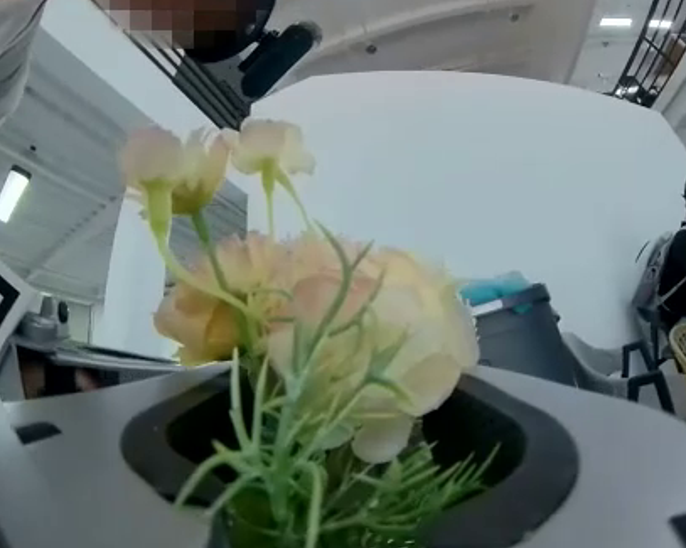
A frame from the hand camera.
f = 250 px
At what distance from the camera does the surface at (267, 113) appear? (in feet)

7.7

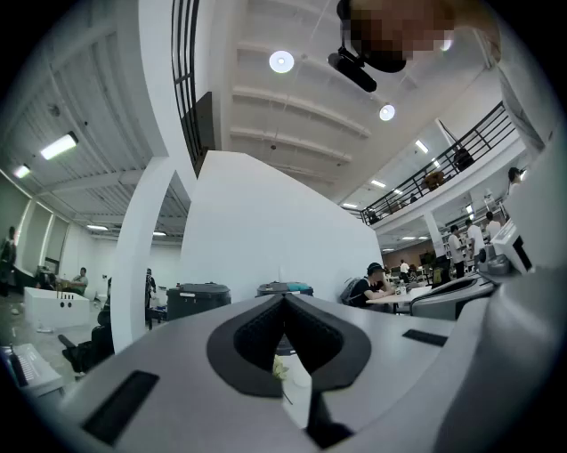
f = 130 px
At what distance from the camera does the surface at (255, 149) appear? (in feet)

17.5

